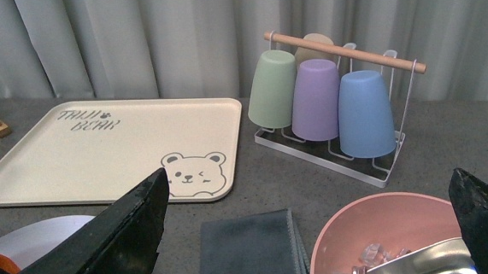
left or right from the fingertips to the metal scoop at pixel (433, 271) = right
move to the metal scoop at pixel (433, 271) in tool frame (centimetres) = right by 14.0, down by 22.5 and forward by 11.6
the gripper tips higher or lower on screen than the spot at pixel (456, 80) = lower
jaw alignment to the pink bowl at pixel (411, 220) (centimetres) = right by 14.0 and down by 22.6
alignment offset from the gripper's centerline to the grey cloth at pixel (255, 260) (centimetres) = left by 3.0 and down by 28.8
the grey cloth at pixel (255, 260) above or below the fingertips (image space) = below
